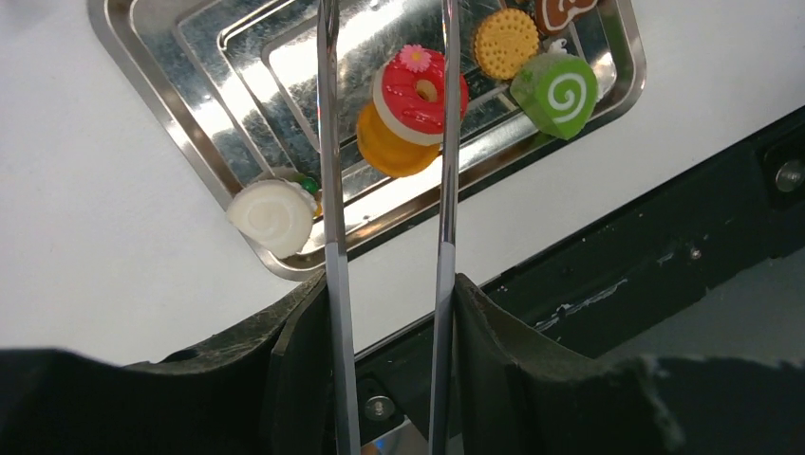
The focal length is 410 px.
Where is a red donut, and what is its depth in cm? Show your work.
Position in the image: (409, 81)
Edge pixels: (407, 140), (409, 45)
Span in the image = √((409 - 407)² + (140 - 45)²) = 95 px
Actual span ≈ 6.3 cm
Depth = focal length × actual span / span in the image = 410 × 6.3 / 95 = 27.2 cm
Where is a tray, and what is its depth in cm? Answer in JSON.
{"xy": [214, 56], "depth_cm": 29.3}
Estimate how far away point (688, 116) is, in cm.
35.4
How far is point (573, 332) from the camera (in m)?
0.41
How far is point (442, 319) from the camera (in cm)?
12.2
